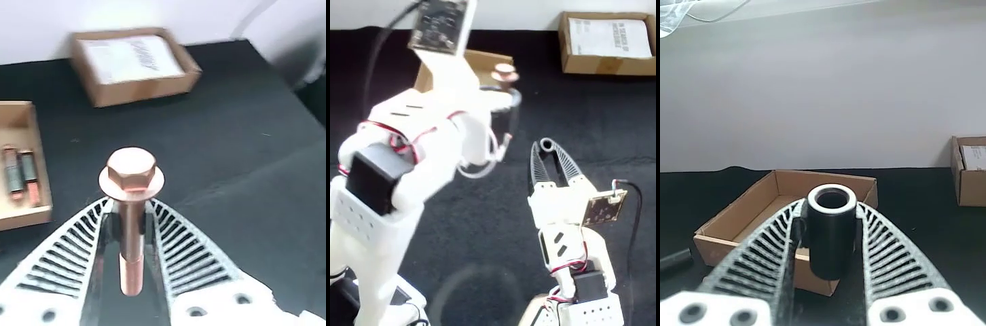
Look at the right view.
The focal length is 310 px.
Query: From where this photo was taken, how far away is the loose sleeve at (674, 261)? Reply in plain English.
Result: 34.7 centimeters.
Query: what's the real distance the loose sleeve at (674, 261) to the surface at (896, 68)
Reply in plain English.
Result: I'd say 36.9 centimeters.
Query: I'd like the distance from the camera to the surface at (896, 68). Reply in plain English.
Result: Its depth is about 43.4 centimeters.
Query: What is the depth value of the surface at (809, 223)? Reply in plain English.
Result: About 12.8 centimeters from the camera.
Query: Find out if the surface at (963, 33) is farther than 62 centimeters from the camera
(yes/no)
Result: No.
